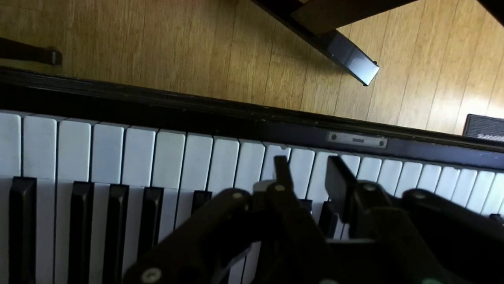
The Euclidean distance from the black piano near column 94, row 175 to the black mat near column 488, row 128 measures 57.9 inches.
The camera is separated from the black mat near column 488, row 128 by 47.2 inches.
